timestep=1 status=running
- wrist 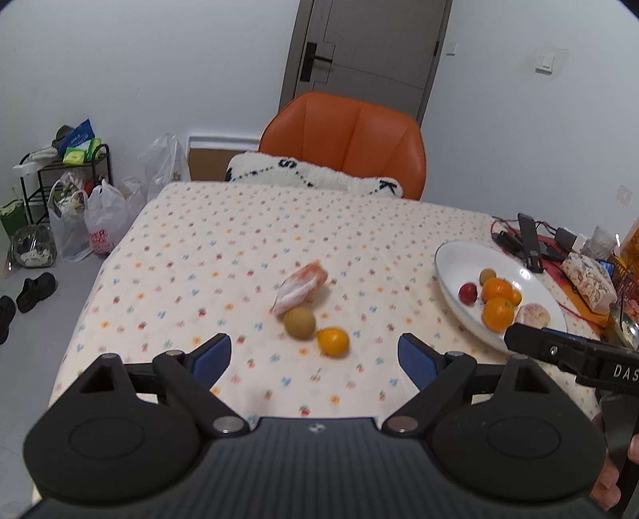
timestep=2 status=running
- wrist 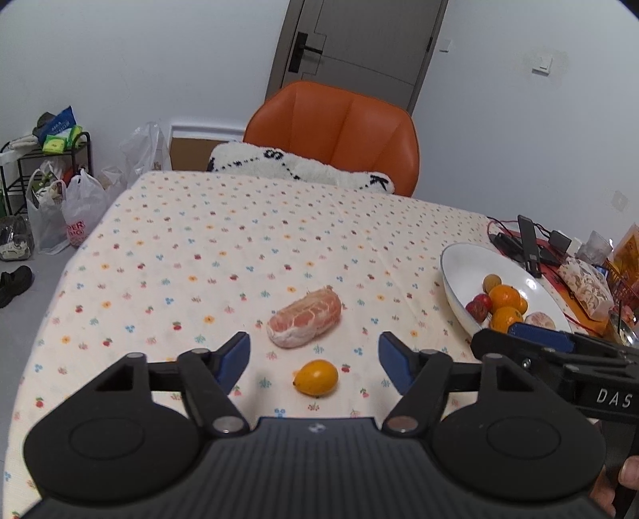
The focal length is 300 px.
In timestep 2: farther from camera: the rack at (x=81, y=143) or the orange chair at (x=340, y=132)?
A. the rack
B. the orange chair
A
